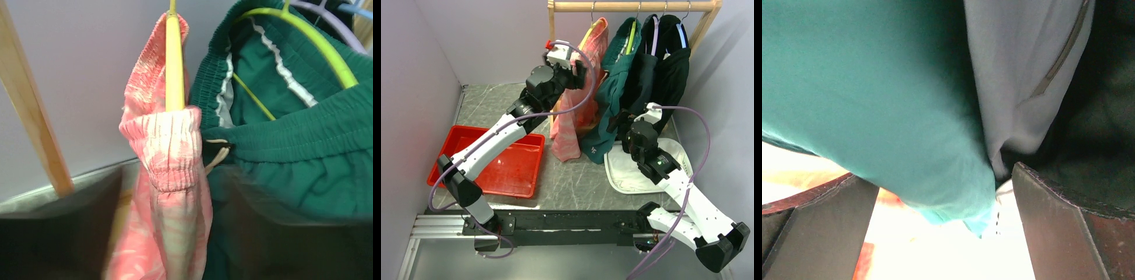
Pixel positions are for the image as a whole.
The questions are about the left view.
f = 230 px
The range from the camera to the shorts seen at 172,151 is 12 cm.
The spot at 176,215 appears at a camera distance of 12 cm.
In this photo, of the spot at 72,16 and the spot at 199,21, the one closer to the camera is the spot at 72,16.
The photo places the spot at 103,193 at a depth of 11 cm.
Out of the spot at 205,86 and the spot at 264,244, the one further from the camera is the spot at 205,86.
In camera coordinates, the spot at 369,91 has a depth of 16 cm.
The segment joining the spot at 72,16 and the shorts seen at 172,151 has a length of 42 cm.
